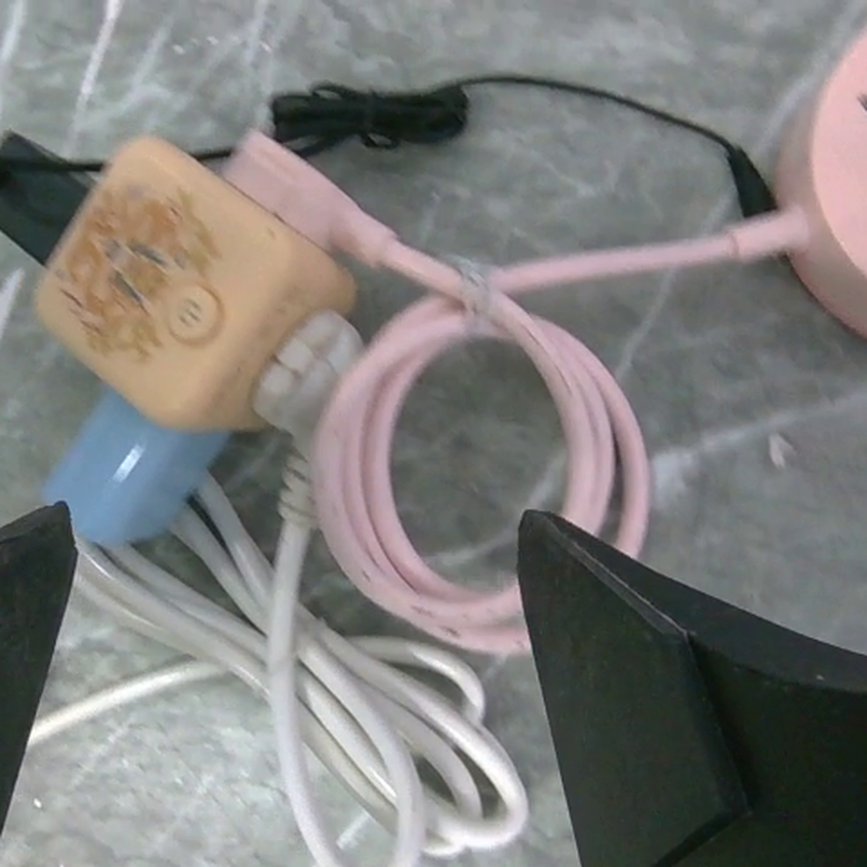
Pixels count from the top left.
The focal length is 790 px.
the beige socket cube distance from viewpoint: 18.5cm
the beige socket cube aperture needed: 6.1cm
